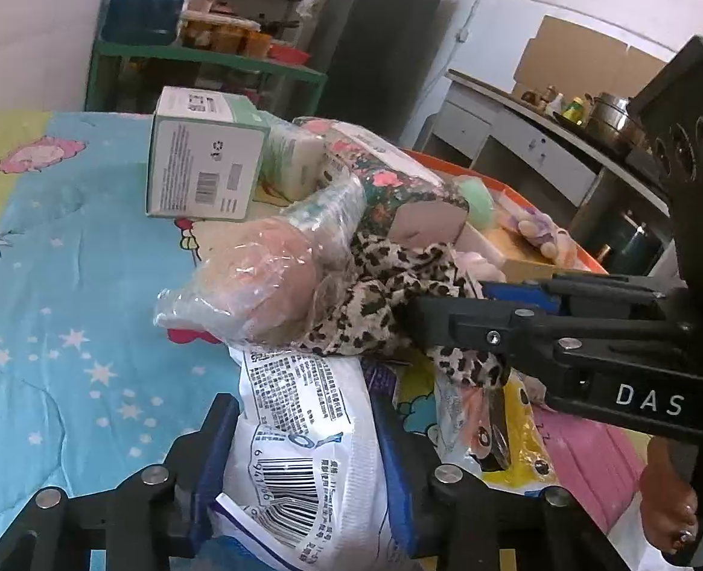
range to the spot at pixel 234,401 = 10.8 cm
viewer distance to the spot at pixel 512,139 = 124.0 cm
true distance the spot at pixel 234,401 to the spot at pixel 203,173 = 14.3 cm
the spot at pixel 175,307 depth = 11.5 cm
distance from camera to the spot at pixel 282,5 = 192.2 cm
